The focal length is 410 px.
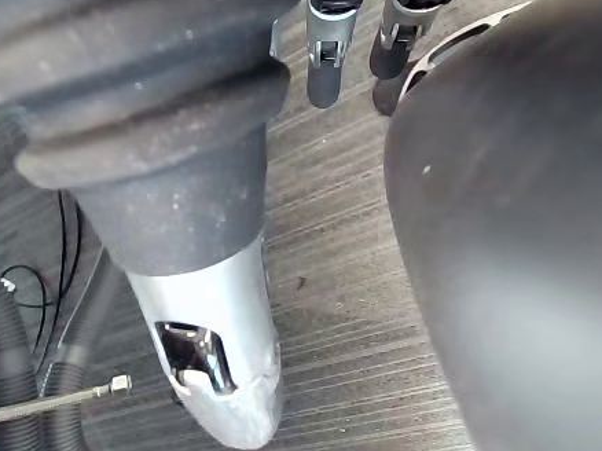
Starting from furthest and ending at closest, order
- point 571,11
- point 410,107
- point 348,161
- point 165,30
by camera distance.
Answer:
point 348,161 → point 410,107 → point 571,11 → point 165,30

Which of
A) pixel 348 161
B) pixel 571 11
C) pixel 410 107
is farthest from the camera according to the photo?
pixel 348 161

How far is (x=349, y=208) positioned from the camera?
63.3 cm

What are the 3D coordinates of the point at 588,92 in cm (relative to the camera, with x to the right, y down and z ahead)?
(3.1, -1.5, 5.1)

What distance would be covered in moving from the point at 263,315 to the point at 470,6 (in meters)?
0.61

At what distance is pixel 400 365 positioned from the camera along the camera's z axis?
0.67 meters

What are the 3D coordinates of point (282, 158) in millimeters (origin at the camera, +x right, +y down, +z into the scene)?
(-29, -101, 633)

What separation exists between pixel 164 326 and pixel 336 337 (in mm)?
627

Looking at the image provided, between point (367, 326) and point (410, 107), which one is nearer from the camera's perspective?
point (410, 107)

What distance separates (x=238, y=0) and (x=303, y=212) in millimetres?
607

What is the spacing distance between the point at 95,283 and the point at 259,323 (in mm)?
522

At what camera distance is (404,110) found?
0.12m

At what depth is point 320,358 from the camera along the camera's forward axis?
0.69 m

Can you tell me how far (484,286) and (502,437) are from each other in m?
0.04

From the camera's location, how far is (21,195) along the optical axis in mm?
724

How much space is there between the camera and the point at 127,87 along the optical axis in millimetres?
36

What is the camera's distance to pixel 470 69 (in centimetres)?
7.1

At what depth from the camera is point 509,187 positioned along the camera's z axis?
0.177 ft

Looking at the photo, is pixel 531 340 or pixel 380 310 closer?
pixel 531 340

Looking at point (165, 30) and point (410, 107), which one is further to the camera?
point (410, 107)

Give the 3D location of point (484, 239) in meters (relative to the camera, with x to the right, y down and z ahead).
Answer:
(0.022, 0.002, 0.055)

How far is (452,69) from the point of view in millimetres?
100
